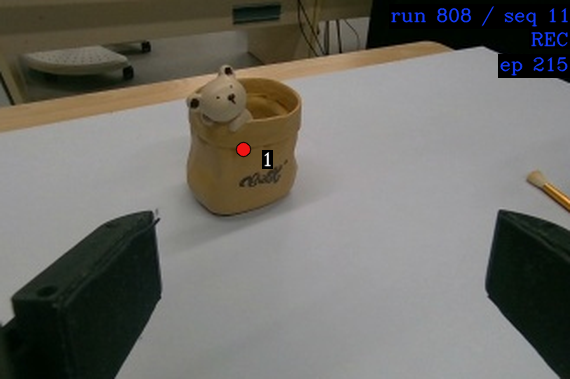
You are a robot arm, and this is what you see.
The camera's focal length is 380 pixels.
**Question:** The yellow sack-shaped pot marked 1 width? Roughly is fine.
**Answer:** 73 millimeters

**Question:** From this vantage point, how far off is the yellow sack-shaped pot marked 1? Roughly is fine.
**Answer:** 245 millimeters

